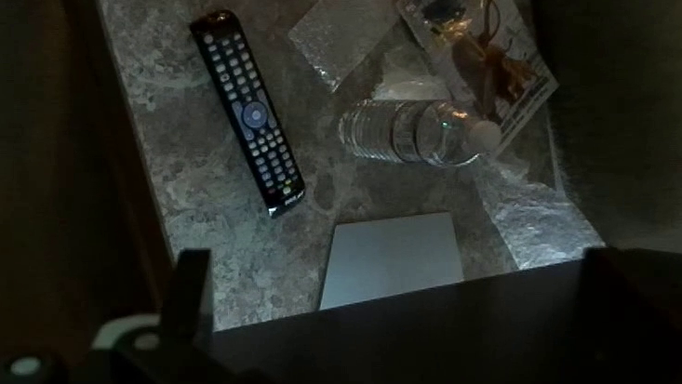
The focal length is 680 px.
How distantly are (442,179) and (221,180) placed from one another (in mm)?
280

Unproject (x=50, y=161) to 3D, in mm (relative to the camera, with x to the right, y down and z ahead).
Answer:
(-479, -51, 1083)

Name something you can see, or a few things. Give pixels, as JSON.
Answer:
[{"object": "dark screen", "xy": [416, 339]}]

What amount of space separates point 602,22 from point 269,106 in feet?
1.373

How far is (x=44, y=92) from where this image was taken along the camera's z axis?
1069mm

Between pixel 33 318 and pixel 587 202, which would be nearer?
pixel 587 202

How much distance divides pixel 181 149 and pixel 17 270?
23.41 inches

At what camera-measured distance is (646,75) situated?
32.37 inches

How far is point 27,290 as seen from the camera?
42.75 inches

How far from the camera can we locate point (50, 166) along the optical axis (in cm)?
108.4

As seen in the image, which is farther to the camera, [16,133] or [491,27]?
[16,133]

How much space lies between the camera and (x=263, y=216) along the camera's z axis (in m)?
0.701

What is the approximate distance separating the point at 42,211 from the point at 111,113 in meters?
0.475

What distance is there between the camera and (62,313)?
44.21 inches

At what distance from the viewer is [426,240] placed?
2.661 ft

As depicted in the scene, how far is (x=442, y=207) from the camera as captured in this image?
32.45 inches

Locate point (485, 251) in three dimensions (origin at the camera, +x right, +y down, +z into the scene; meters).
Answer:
(0.175, 0.073, 0.866)

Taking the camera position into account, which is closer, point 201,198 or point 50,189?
point 201,198
